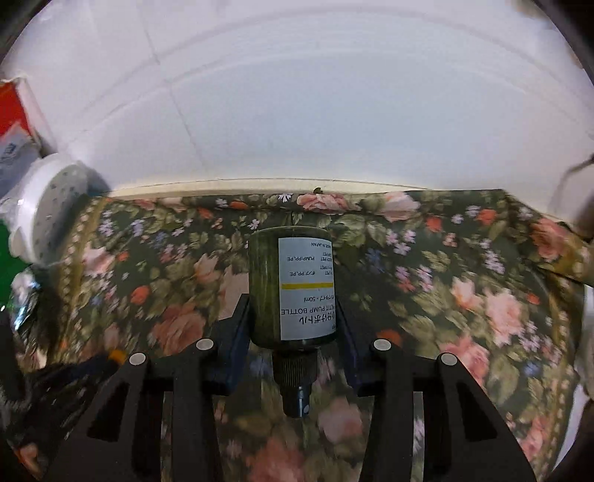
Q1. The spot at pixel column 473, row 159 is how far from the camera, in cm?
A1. around 16.1 cm

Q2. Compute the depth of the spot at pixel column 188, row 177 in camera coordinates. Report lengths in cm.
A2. around 28.3 cm

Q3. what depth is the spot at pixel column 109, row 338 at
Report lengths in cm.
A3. around 20.6 cm

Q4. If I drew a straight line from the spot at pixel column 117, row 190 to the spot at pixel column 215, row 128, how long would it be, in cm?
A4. around 27.0 cm

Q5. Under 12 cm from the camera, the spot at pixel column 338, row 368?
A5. nope

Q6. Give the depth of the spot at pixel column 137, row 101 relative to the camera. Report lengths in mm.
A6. around 183 mm

